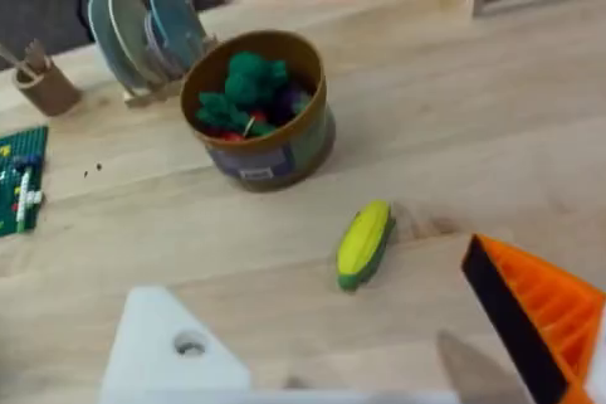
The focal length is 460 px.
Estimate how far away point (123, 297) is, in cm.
47.7
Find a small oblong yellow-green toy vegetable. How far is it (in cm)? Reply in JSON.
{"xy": [365, 239], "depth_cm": 39.8}
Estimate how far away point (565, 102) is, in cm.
43.5
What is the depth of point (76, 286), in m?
0.500
